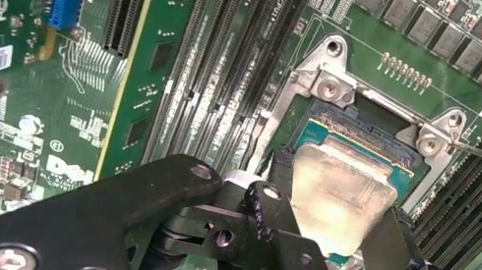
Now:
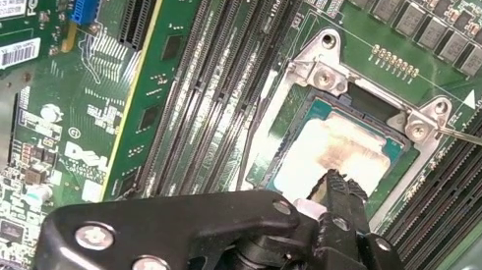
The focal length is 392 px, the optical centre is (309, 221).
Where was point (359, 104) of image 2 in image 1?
[366, 117]
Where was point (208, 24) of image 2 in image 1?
[202, 29]
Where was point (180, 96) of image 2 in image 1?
[172, 107]
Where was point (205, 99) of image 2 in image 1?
[198, 111]
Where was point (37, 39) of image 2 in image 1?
[9, 47]
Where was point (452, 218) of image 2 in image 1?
[464, 236]
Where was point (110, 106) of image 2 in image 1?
[95, 117]
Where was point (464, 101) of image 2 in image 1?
[480, 113]
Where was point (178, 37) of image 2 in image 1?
[168, 45]
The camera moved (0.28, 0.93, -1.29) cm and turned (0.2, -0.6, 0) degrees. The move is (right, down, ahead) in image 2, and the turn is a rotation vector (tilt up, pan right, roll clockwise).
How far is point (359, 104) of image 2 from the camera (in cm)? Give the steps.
Match in image 1: (366, 117)
Lens distortion: small
With the camera's turn undone = (366, 117) rotated by (-0.2, 0.6, 0) degrees = (370, 118)
Shift in y = 118 − 104 = 14 px
Pixels from centre = 118 − 221 = -103 px
Depth = (focal length × move down − pixels from centre × move ahead) / shift = (392 × 0.93 − (-103) × (-1.29)) / 14 = (364.56 − 132.87) / 14 = 231.69 / 14 = 16.5 cm
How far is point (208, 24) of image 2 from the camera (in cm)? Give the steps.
Match in image 1: (202, 29)
Lens distortion: small
With the camera's turn undone = (202, 29) rotated by (-0.2, 0.6, 0) degrees = (207, 31)
Shift in y = 31 − 24 = 7 px, too small to triangulate
Depth ≈ 14.8 cm
